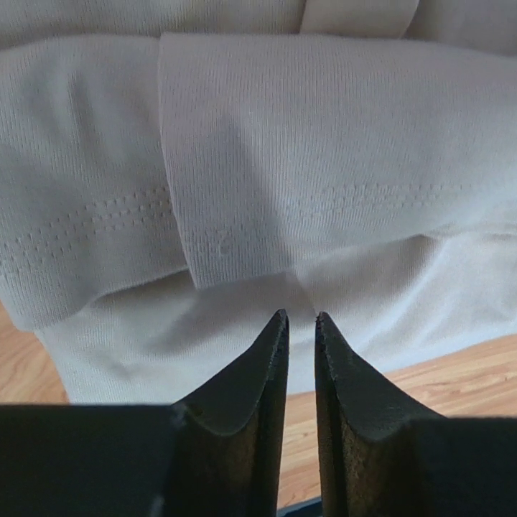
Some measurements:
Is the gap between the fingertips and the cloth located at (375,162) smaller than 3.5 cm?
No.
